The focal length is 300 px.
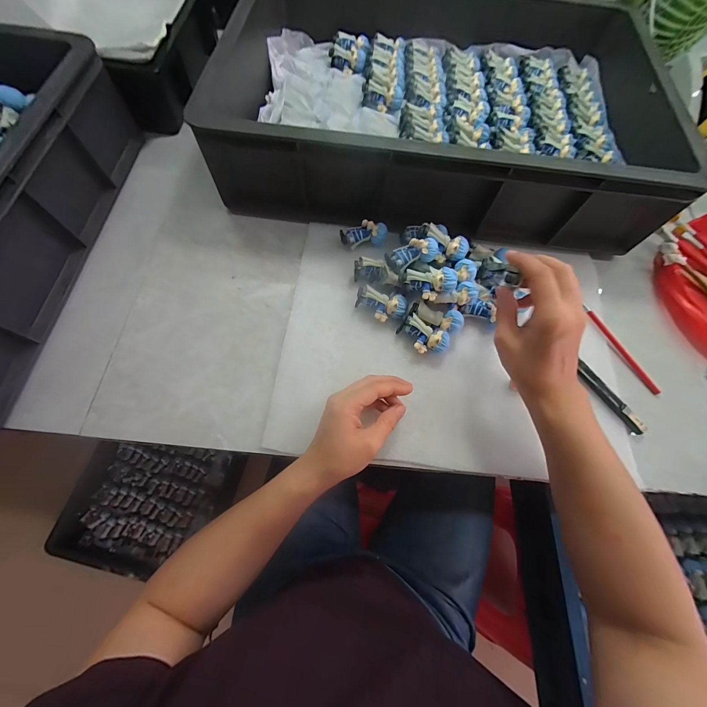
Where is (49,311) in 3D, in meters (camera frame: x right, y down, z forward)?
(-0.355, -0.049, 0.349)

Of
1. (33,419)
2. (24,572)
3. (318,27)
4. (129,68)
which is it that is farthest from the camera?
(24,572)

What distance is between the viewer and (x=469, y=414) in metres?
0.341

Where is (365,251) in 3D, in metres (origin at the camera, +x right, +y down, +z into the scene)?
(0.017, -0.141, 0.414)

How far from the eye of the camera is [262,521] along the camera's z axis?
0.275 m

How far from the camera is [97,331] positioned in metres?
0.353

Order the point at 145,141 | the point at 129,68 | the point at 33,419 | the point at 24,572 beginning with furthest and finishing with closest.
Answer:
the point at 24,572 > the point at 145,141 > the point at 129,68 > the point at 33,419

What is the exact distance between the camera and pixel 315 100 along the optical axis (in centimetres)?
47.3

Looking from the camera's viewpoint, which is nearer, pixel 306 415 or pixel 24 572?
pixel 306 415

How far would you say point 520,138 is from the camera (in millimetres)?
434

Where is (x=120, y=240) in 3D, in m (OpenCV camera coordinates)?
(-0.314, -0.153, 0.402)

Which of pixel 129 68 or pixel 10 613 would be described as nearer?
pixel 129 68

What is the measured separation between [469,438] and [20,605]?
1.884 m

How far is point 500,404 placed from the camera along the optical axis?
342mm

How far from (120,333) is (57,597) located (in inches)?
62.79

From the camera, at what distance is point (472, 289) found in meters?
0.350

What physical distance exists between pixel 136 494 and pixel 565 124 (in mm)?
1346

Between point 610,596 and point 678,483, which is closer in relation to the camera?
point 610,596

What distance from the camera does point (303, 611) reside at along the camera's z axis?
0.256 m

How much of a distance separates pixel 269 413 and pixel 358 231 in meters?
0.259

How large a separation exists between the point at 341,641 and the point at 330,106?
65.9 centimetres

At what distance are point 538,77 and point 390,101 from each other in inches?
10.57

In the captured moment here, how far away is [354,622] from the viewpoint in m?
0.255
